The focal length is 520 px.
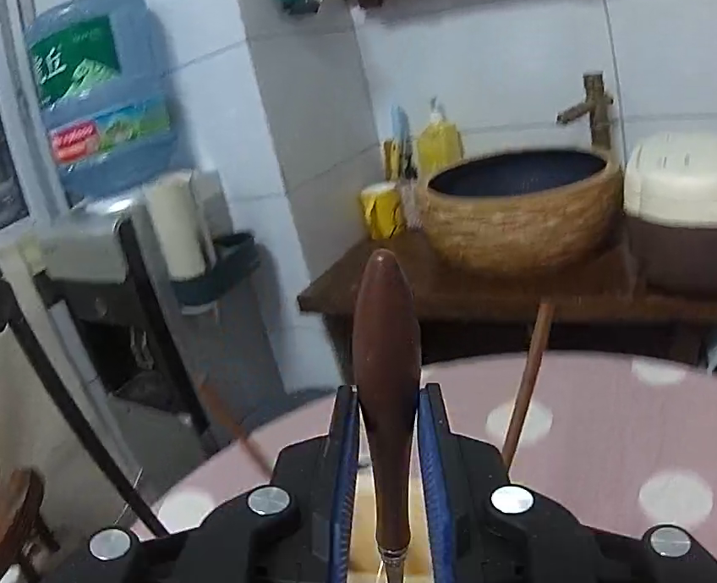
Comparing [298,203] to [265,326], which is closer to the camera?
[298,203]

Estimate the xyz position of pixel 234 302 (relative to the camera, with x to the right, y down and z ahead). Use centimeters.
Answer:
(-26.2, 2.4, 108.0)

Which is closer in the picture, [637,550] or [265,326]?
[637,550]

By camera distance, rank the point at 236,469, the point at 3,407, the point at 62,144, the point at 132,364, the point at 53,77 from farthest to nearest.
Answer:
the point at 132,364 > the point at 3,407 > the point at 62,144 > the point at 53,77 > the point at 236,469

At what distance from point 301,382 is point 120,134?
2.252ft

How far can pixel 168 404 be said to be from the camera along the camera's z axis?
1.029 meters

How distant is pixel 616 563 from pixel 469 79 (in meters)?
1.178

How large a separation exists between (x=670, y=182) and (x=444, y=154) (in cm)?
62.6

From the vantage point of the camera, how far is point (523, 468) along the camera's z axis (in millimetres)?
474

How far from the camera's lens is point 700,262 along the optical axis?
59.3cm

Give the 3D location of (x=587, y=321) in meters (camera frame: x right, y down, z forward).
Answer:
(0.343, 0.047, 0.730)

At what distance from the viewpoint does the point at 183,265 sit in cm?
87.1

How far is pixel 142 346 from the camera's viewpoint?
98.1 centimetres

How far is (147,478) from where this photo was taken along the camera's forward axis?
4.041ft

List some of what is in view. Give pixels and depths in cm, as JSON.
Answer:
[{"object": "brown wooden handle", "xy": [385, 357], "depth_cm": 11.1}, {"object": "brown chopstick", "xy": [524, 389], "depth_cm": 26.2}]

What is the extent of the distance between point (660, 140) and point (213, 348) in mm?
922

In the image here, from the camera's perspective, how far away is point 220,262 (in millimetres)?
910

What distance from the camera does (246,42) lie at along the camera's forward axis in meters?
0.855
